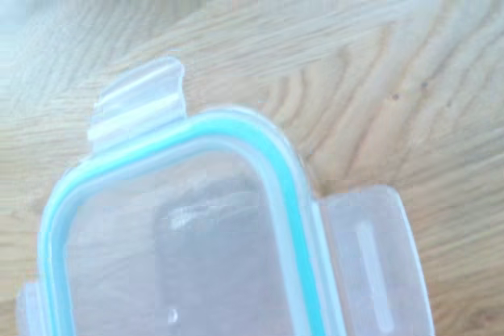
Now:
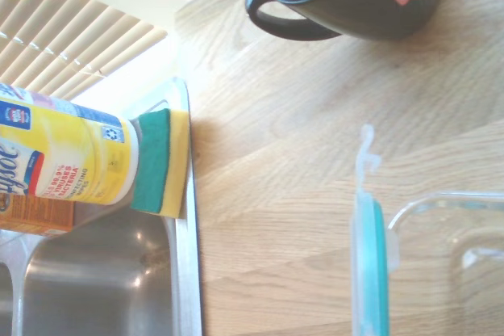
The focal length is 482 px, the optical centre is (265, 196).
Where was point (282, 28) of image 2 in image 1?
out of view
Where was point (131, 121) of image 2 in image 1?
out of view
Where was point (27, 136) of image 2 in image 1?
out of view
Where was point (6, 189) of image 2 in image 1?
out of view
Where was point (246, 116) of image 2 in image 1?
out of view
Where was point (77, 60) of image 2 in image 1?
out of view
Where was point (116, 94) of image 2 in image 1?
out of view
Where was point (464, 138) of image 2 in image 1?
[180, 27]
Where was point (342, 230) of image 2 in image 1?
[68, 159]
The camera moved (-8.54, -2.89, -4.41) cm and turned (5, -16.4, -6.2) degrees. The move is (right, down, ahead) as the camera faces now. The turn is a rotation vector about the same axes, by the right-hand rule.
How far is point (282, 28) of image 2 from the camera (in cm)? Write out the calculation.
In image 1: out of view, so can't triangulate
Estimated depth: about 33.5 cm
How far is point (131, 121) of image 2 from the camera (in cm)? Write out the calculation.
In image 1: out of view, so can't triangulate
Estimated depth: about 56.7 cm
